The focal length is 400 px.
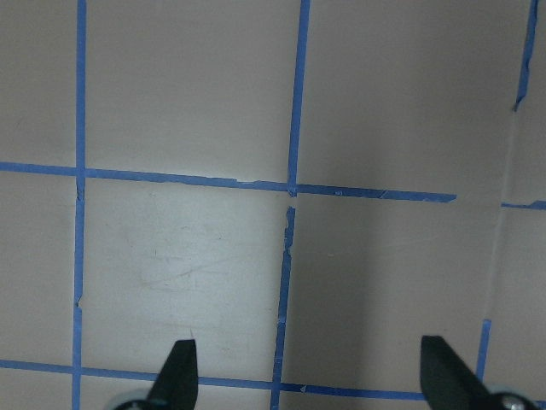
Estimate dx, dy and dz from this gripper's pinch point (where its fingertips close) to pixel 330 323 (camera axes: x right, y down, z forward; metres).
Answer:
(0.053, 0.080, 0.307)

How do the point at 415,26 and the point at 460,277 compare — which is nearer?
the point at 415,26

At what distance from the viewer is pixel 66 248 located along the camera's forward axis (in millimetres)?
459

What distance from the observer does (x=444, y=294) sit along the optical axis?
0.461 meters

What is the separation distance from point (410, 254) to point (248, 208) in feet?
0.635

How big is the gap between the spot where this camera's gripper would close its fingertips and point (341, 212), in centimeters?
30.2

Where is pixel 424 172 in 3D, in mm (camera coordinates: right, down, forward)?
(167, -39, 445)

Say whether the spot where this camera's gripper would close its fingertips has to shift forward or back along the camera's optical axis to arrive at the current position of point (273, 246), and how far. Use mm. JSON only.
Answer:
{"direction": "forward", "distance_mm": 296}

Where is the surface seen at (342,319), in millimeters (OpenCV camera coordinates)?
(79, 133, 466)

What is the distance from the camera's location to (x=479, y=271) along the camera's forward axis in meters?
0.458

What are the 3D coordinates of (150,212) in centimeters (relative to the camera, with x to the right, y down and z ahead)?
(-14.3, 0.6, 45.3)

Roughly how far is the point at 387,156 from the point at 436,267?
141 mm

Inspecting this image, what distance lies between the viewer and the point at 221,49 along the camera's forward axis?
0.431 m

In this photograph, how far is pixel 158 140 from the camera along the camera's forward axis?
443 mm

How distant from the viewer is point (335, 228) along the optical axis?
453 millimetres

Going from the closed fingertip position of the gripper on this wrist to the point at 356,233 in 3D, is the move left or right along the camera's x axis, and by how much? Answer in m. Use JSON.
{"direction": "right", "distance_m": 0.080}

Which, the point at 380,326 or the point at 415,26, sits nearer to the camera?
the point at 415,26

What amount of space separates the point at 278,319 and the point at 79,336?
0.782 feet

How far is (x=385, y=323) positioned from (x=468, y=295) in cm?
10.2

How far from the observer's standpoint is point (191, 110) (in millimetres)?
439

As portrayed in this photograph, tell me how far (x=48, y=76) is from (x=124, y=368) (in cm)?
34.8

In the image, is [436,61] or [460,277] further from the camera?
[460,277]

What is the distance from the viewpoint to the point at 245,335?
1.541ft

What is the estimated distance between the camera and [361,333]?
46.8cm

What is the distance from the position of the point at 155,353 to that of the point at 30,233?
0.202 meters
